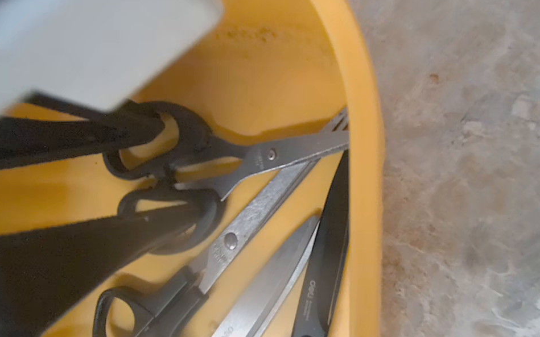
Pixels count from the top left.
Query: Is the spot at [341, 261] farther from the camera than the spot at [182, 270], or is it the other way around? Return JSON.
Result: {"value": "spot at [182, 270]"}
Query: Is the spot at [514, 201] farther from the camera than the spot at [313, 241], or is it the other way around? Return JSON.
Result: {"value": "spot at [313, 241]"}
Query: Is the spot at [522, 190] farther from the camera than the spot at [122, 314], or is it the other way around? Return JSON.
Result: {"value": "spot at [122, 314]"}
Query: the depth at the spot at [486, 196] in millimetres? Return JSON.
Result: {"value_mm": 121}
Query: Not the pixel distance, the real one: how far is the spot at [341, 261] from the spot at [514, 201] in millimetres? Return JSON.
Result: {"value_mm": 64}
Query: Find the real distance, not the image one, between the spot at [486, 196] and the spot at [313, 241]. Use millimetres. Return JSON.
Result: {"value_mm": 65}
